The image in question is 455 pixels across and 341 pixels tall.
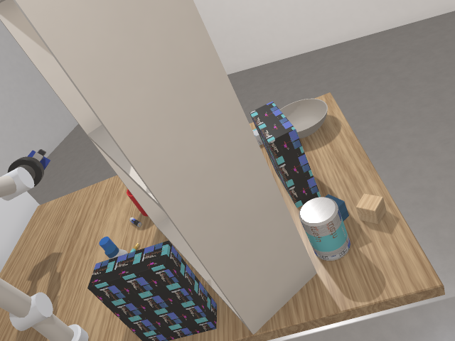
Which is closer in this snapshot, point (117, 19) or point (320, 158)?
point (117, 19)

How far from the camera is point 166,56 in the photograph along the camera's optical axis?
17.86 inches

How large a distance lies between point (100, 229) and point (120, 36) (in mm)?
867

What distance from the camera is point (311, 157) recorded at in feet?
3.36

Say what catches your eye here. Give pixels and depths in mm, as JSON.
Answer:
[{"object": "cube", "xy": [371, 208], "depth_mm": 759}, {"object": "can", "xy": [325, 228], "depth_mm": 694}]

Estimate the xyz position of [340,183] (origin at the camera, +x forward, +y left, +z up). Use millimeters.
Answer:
(904, -267, -31)

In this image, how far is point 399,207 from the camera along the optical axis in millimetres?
1832

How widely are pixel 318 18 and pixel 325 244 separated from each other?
312.6 centimetres

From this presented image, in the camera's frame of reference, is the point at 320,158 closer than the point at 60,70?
No

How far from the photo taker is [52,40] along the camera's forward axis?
0.39 m

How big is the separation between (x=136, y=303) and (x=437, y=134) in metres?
1.97

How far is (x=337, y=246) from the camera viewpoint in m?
0.72

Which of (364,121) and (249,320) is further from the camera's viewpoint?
(364,121)

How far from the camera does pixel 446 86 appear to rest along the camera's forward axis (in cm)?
238.8

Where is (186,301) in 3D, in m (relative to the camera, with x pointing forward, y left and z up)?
(0.688, 0.073, -0.235)

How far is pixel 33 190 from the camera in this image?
12.421 ft

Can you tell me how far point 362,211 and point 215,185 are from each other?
0.37 metres

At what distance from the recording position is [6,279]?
3.863ft
